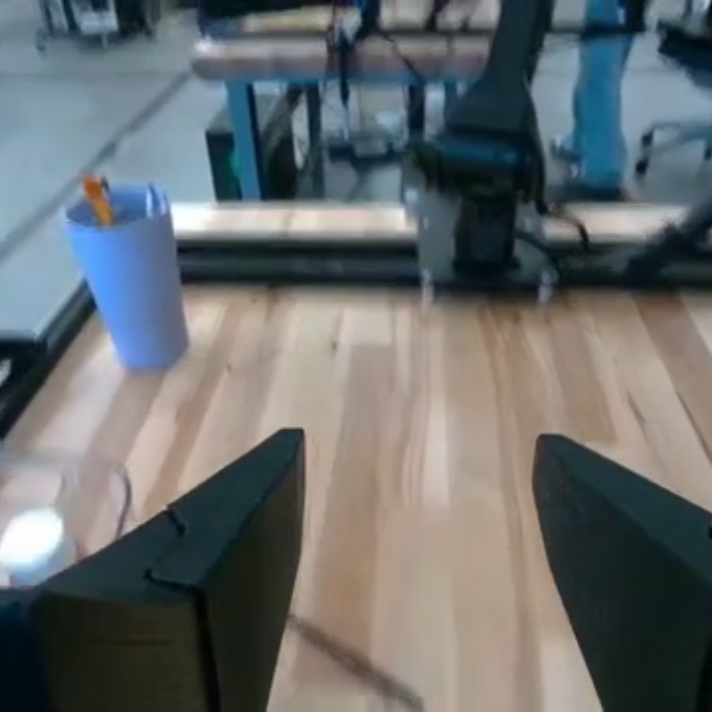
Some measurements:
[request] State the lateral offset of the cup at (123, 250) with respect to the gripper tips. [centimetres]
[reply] 18.8 centimetres to the left
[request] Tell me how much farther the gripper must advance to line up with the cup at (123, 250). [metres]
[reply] 0.363 metres
